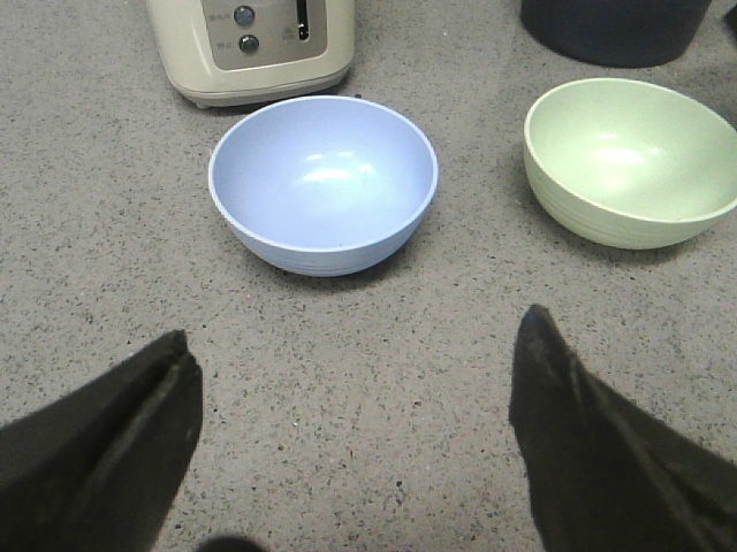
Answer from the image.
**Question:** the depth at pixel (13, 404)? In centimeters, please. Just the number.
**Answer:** 29

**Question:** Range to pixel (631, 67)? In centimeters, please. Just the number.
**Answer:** 50

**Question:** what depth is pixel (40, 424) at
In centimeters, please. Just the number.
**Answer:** 7

